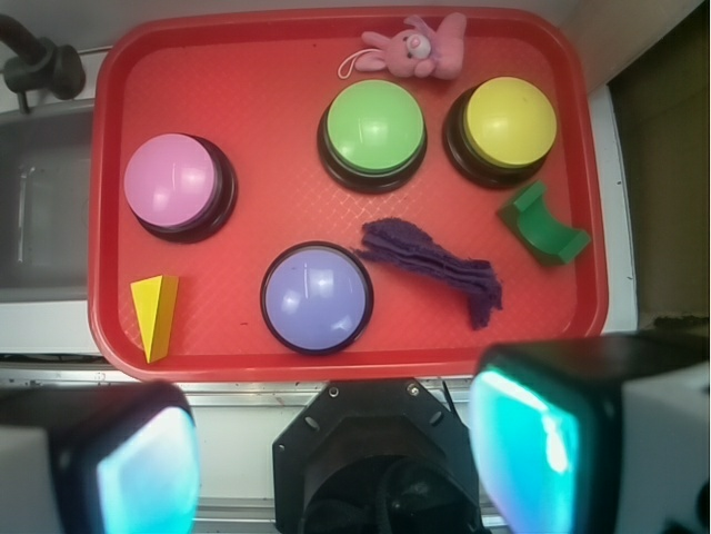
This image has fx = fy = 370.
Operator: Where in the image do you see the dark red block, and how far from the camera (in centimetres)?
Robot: No dark red block visible.
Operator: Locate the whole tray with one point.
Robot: (112, 223)
